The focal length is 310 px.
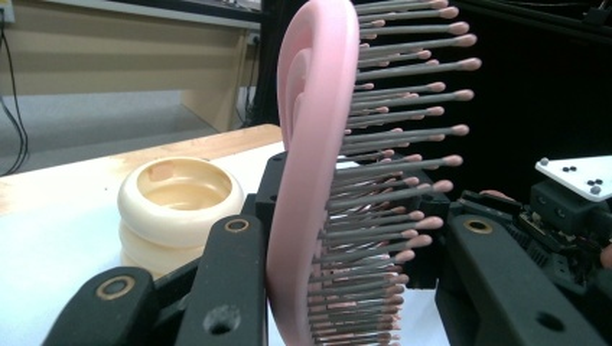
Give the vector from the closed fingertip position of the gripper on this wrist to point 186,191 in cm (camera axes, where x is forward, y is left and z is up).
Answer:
(19.1, 12.6, -1.0)

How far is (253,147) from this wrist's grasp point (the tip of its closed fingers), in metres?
0.496

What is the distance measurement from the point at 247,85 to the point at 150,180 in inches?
67.57

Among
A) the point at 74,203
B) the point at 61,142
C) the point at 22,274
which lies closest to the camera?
the point at 22,274

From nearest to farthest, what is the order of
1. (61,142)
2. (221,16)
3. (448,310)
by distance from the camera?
(448,310) < (221,16) < (61,142)

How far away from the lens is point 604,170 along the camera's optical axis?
0.794 feet

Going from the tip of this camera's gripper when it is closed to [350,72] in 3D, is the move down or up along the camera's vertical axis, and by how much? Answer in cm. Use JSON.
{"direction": "up", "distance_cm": 2.8}

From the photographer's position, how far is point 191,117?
6.858ft

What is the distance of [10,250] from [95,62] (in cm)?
131.0

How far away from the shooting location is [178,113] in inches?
82.70

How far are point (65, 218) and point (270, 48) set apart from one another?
1.283 m

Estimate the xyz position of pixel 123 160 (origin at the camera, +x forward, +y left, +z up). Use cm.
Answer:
(46.5, 27.3, 1.9)

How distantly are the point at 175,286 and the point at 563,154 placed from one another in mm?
1230

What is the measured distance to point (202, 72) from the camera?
1.690 meters

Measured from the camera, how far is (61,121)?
1694 mm

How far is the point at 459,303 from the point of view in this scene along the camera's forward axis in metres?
0.076

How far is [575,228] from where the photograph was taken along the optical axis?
9.41 inches

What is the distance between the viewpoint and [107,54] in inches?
52.16

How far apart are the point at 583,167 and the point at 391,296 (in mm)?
261

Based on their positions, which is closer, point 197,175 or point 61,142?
point 197,175

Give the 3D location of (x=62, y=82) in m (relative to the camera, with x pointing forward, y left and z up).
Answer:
(1.261, 0.988, 0.368)

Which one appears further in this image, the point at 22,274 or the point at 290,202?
the point at 22,274

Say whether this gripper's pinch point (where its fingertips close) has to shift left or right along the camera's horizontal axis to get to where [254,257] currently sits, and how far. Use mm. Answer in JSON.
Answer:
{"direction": "left", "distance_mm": 20}

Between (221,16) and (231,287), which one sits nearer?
(231,287)

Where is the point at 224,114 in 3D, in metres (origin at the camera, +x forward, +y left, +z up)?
(1.938, 0.506, 0.364)

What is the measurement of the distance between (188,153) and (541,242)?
0.486 m

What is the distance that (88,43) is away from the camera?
4.128ft
